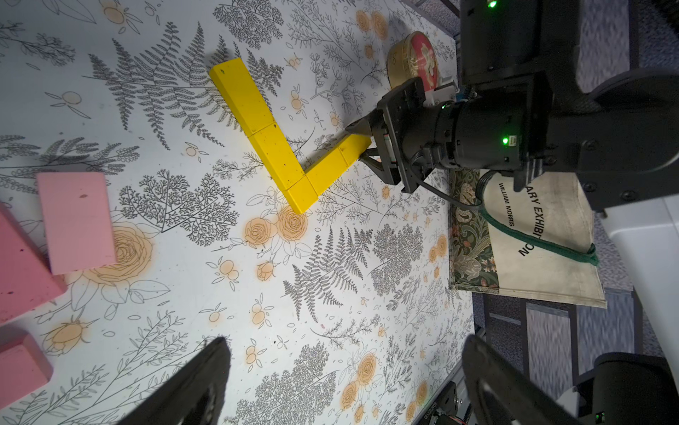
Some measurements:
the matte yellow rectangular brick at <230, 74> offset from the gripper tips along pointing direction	18 cm.
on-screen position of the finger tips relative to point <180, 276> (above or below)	Below.
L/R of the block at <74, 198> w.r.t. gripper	Left.
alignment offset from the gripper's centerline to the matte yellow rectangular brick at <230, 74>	10 cm left, then 9 cm up.
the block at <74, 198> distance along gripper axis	8 cm.
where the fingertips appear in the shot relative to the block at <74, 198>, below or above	Below.
